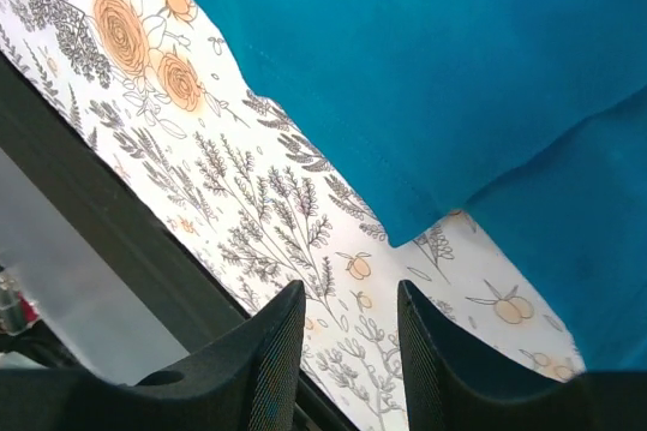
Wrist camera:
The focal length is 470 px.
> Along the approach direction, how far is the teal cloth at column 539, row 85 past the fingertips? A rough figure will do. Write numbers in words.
two centimetres
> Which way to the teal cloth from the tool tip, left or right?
right
